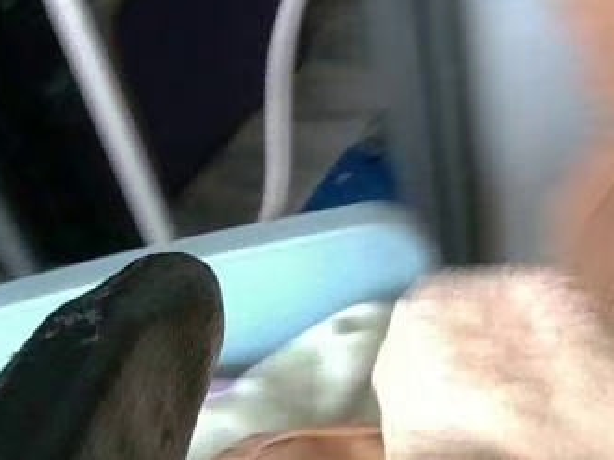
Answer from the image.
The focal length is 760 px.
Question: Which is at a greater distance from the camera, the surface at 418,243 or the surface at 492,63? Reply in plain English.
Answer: I'd go with the surface at 492,63.

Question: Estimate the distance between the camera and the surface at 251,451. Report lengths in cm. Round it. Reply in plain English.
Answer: 27 cm or so.

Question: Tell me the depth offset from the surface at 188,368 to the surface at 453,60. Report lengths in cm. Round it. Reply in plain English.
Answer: 65 cm more distance.

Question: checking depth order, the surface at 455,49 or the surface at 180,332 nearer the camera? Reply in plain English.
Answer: The surface at 180,332.

